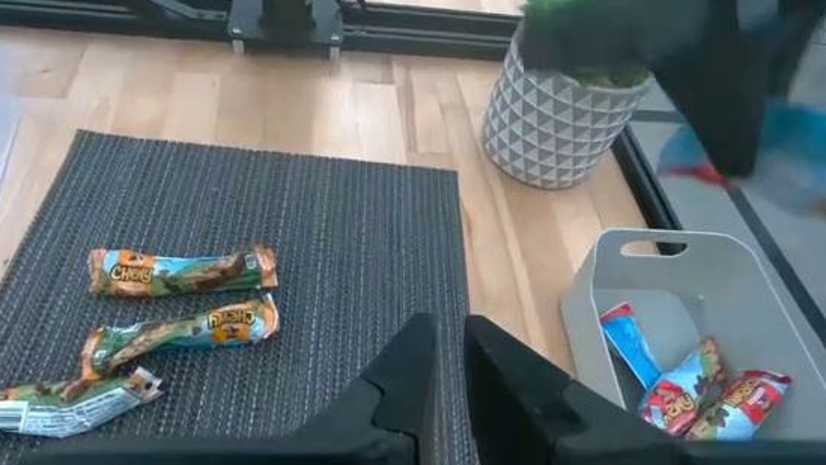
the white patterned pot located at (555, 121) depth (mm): 429
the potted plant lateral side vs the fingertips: right
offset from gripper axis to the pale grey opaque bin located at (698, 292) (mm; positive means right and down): (250, 117)
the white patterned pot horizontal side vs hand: right
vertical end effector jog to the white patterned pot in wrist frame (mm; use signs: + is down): -22
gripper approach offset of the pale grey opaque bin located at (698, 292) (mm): 292
